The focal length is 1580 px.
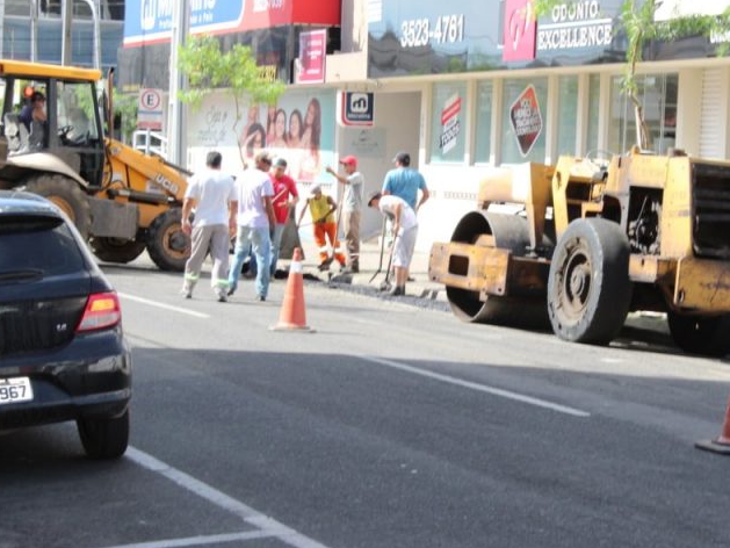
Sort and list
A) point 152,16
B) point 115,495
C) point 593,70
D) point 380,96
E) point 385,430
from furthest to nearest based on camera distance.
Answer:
point 152,16 > point 380,96 > point 593,70 > point 385,430 > point 115,495

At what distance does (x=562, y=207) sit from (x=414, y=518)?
10.3 metres

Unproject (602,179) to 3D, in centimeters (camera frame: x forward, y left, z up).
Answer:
(1701, -257, 102)

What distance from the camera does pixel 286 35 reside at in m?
34.2

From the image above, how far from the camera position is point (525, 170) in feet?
59.7

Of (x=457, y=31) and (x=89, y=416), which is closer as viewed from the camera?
(x=89, y=416)

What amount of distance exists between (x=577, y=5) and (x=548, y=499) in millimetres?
17253

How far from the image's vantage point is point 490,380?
12672 mm

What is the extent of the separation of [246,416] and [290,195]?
37.5 feet

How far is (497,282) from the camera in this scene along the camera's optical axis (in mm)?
17630

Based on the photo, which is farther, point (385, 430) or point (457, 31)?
point (457, 31)

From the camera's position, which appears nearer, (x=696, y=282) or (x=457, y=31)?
(x=696, y=282)

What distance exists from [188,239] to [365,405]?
1321 centimetres

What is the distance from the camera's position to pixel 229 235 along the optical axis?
1901 cm

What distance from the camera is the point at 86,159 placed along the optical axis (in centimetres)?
2358

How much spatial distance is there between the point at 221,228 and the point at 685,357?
576 cm

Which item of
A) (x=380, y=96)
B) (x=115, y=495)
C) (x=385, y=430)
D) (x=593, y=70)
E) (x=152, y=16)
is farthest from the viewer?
(x=152, y=16)

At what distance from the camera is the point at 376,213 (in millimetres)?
33749

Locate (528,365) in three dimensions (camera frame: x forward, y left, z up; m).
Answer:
(13.94, -1.45, -0.81)

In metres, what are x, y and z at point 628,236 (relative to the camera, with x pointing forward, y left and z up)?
(16.45, -2.75, 0.39)

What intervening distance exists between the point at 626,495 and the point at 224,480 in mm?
2143

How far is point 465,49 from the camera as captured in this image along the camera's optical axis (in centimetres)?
2839

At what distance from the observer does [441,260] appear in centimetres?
1893
